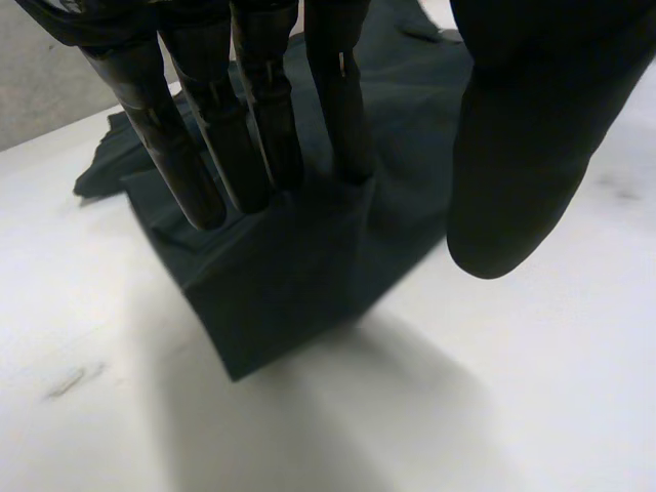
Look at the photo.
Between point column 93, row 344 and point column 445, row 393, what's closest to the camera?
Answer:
Point column 445, row 393.
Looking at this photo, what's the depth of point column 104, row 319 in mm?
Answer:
Somewhere near 359 millimeters.
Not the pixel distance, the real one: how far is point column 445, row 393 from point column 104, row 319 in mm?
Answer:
Around 297 millimeters, point to point.
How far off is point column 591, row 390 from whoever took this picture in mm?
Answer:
It's 234 millimeters away.
